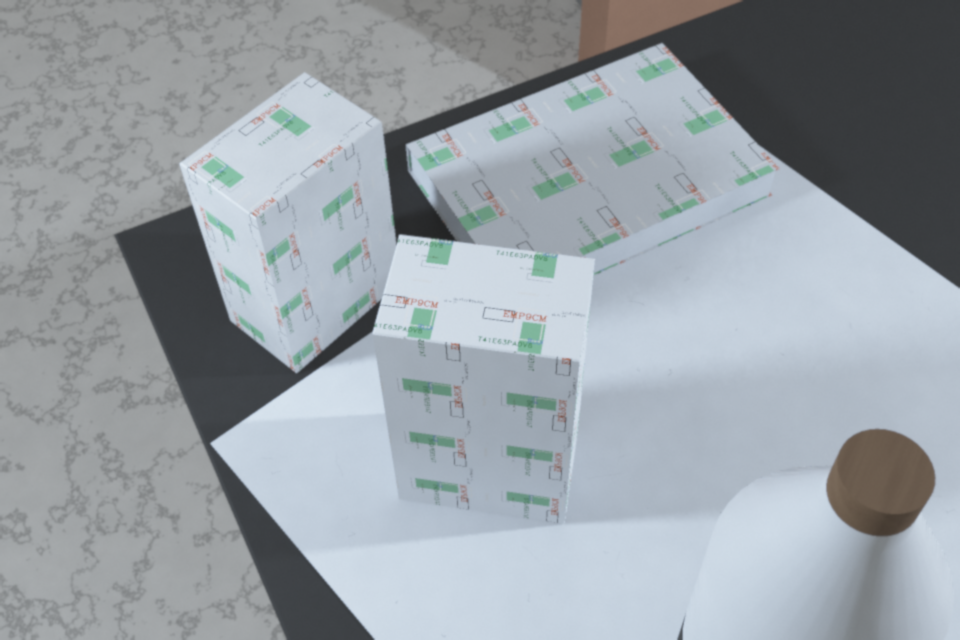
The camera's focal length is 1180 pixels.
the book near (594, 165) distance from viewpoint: 826 mm
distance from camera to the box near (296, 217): 668 mm
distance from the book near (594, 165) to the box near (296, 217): 248 mm
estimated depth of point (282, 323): 720 mm
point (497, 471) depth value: 658 mm
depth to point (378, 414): 744 mm
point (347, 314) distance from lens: 773 mm
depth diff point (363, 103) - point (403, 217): 1407 mm
